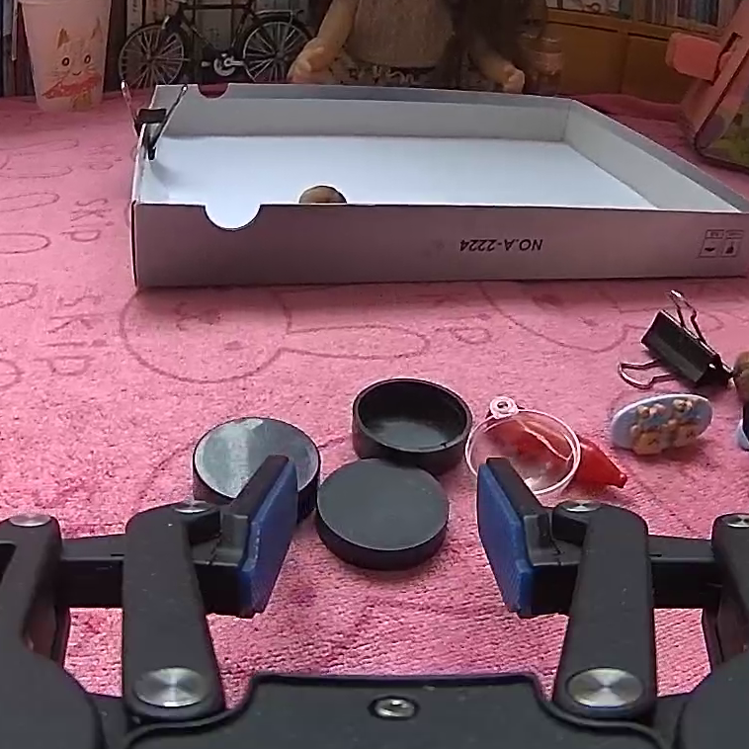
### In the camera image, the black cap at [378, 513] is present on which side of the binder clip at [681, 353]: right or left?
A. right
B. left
B. left

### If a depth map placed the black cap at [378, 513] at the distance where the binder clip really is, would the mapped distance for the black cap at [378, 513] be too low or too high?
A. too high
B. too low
A. too high

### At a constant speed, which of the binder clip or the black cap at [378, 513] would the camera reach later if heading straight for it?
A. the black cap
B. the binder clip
B. the binder clip

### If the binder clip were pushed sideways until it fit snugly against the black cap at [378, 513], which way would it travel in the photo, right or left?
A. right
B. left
B. left

